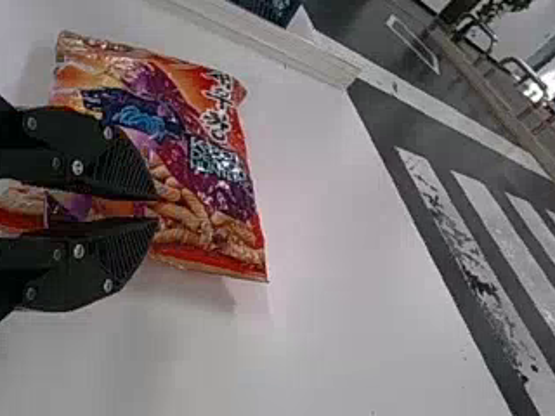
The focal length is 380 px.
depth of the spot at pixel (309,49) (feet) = 1.9
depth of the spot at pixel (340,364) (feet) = 1.0
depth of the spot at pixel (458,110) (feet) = 15.6
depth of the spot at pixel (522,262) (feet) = 9.3
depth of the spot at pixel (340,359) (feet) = 1.0
